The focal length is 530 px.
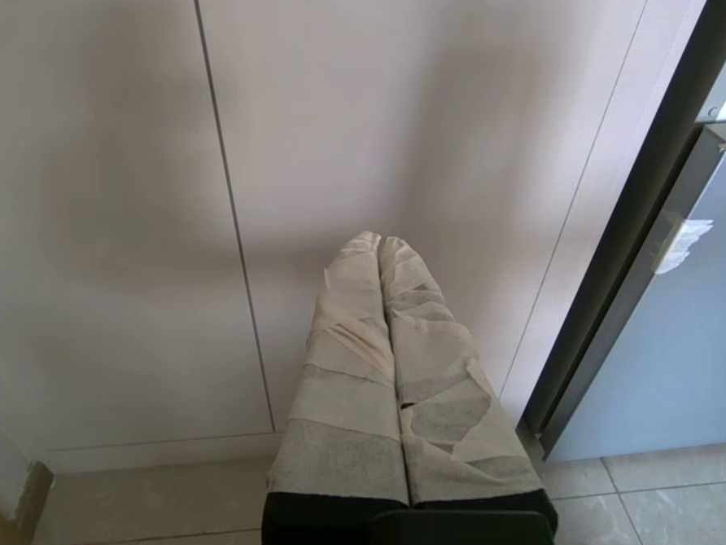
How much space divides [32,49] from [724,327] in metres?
1.03

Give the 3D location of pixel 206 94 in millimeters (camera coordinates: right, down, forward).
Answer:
(-172, -193, 576)

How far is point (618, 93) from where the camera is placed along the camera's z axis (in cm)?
65.2

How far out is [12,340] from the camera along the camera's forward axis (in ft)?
2.56

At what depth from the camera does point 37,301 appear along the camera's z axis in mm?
736

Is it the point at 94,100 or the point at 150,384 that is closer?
the point at 94,100

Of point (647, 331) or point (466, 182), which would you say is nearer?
point (466, 182)

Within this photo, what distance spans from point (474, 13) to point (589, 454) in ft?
3.22

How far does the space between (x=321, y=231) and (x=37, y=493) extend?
0.82 metres

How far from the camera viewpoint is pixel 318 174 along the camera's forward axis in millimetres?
672

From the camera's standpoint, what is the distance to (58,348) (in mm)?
810

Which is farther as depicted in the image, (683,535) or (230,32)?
(683,535)

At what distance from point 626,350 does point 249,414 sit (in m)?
0.68

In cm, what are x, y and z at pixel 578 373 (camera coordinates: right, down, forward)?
(38.8, 18.4, 100.2)

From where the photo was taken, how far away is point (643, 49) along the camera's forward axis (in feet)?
2.02

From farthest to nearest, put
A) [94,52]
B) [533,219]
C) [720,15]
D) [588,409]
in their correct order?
1. [588,409]
2. [533,219]
3. [720,15]
4. [94,52]

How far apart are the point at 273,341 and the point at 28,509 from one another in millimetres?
609

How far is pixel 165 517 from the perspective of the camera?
41.88 inches

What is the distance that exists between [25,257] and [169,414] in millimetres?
431

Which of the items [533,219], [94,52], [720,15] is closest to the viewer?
[94,52]

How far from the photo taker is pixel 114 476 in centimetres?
110.4

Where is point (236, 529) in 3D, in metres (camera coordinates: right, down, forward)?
(-0.261, 0.522, 1.069)

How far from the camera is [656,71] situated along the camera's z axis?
25.14 inches
